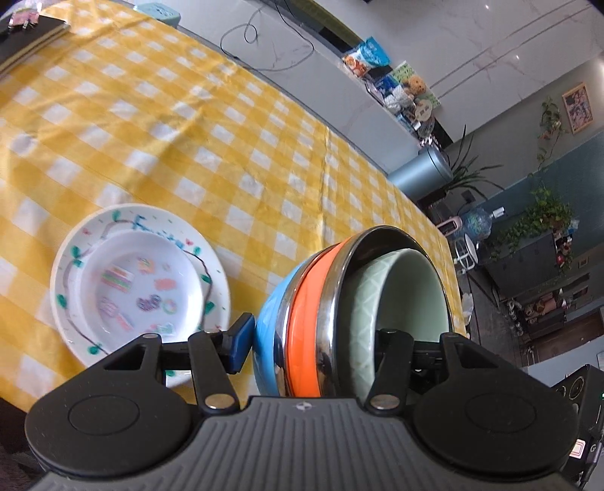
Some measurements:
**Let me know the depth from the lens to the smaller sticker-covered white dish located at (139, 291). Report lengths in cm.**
18.2 centimetres

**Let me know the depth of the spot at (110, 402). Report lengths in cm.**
5.0 centimetres

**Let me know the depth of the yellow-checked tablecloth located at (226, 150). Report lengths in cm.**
32.6 centimetres

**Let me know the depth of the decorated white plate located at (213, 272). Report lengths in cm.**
23.0 centimetres

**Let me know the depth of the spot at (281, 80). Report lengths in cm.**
131.6 centimetres

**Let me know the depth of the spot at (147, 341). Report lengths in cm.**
8.5 centimetres

